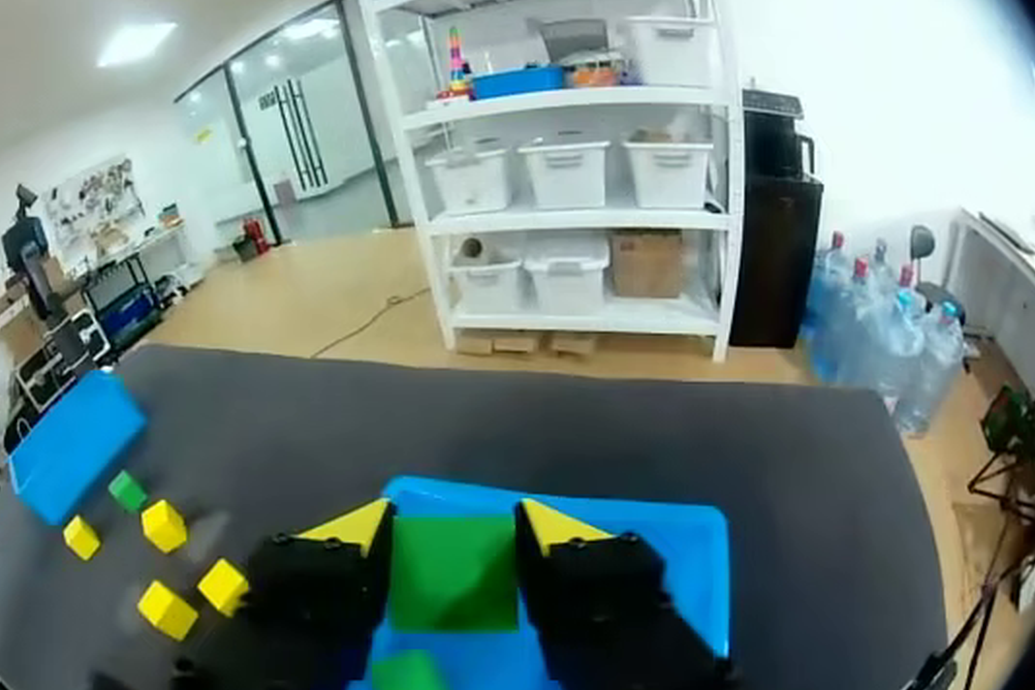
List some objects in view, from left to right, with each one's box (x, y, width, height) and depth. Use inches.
1. yellow cube: [138, 581, 60, 61], 7.2 in
2. yellow cube: [141, 500, 47, 52], 9.9 in
3. yellow cube: [198, 558, 52, 58], 8.0 in
4. white metal shelf: [401, 85, 328, 45], 40.6 in
5. white plastic storage bin: [426, 149, 84, 66], 53.0 in
6. white plastic storage bin: [450, 235, 75, 79], 59.1 in
7. white plastic storage bin: [519, 132, 92, 77], 46.8 in
8. white plastic storage bin: [523, 231, 88, 83], 53.8 in
9. cardboard box: [611, 229, 73, 69], 53.5 in
10. white plastic storage bin: [624, 141, 89, 68], 42.2 in
11. white plastic storage bin: [628, 17, 89, 70], 33.1 in

